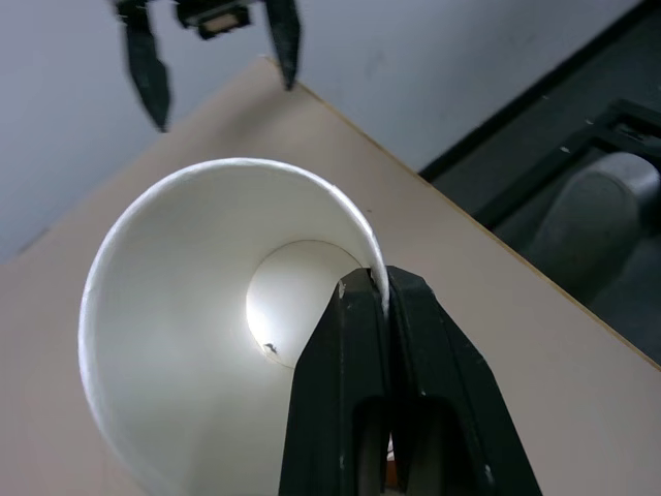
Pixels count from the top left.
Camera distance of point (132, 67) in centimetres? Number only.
21.7
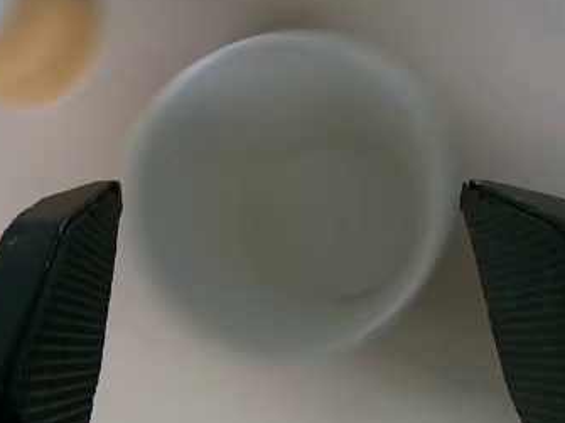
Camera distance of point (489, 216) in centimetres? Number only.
10.1
